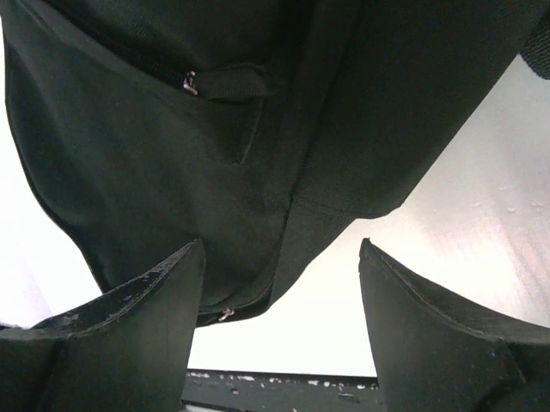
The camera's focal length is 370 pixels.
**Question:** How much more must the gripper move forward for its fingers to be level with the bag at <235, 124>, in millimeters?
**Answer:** 47 mm

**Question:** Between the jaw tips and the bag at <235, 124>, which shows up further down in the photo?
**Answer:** the jaw tips

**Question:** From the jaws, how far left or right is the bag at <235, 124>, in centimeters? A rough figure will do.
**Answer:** left: 2 cm

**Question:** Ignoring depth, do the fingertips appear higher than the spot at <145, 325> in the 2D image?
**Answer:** yes

